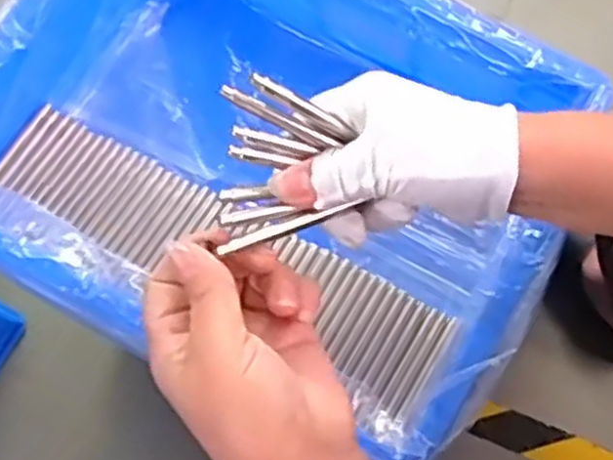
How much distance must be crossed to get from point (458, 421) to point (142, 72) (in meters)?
0.392

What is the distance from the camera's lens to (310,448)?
1.071ft

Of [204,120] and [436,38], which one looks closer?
[436,38]

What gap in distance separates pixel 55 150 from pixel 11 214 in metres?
0.070

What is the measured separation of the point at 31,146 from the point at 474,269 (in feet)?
1.121

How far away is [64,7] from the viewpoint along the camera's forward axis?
59.2cm

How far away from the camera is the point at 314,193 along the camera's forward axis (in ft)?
1.167

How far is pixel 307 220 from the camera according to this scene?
364 mm

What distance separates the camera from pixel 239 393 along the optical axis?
0.328 metres

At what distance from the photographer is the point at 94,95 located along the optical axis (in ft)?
2.186

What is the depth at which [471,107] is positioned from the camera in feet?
1.169

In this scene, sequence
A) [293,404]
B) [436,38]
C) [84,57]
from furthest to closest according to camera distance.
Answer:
[84,57], [436,38], [293,404]

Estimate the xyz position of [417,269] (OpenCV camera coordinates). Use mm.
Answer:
(87, 30, 580)

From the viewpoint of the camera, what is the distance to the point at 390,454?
445mm

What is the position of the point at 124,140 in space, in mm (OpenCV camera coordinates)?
(-146, -75, 655)

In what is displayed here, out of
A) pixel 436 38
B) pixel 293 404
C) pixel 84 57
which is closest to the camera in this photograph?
pixel 293 404

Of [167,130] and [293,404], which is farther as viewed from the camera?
[167,130]

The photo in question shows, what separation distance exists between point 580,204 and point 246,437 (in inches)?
7.49

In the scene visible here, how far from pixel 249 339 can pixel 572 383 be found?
605 millimetres

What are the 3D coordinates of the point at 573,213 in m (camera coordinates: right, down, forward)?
(0.136, -0.008, 0.367)

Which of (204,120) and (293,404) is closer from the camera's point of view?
(293,404)

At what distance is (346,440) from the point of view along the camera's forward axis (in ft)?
1.124
